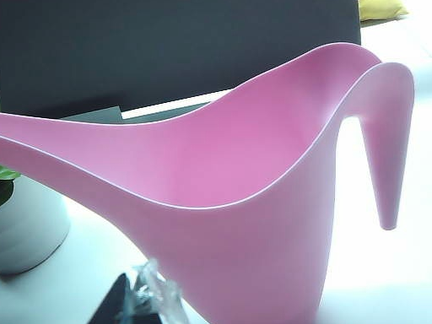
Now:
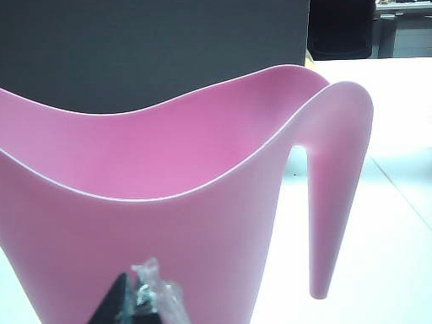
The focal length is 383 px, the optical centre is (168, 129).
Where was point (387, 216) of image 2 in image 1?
out of view
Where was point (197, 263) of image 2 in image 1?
[277, 237]
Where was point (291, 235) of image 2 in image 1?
[364, 167]
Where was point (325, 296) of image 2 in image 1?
[394, 226]
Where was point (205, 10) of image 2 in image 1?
out of view
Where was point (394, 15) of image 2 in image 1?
out of view
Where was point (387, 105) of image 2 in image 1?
out of view
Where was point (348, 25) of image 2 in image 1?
out of view
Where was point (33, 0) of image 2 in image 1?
out of view
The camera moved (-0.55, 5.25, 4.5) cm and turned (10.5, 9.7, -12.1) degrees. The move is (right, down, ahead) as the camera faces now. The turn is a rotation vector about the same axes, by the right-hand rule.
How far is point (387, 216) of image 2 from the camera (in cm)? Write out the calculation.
Same point in image 1: out of view, so can't triangulate
Depth ≈ 44.8 cm
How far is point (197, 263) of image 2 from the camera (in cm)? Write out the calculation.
Same point in image 1: (277, 237)
Lens distortion: small
Corrected for the turn = (277, 237) rotated by (-10.5, -9.7, 12.1) degrees = (182, 328)
Disparity in y = 328 - 263 = 65 px
Pixels from centre = 328 - 129 = 199 px
Depth = (focal length × move down - pixels from centre × move ahead) / disparity = (383 × 5.25 - 199 × 4.5) / 65 = (2010.75 - 895.5) / 65 = 1115.25 / 65 = 17.2 cm
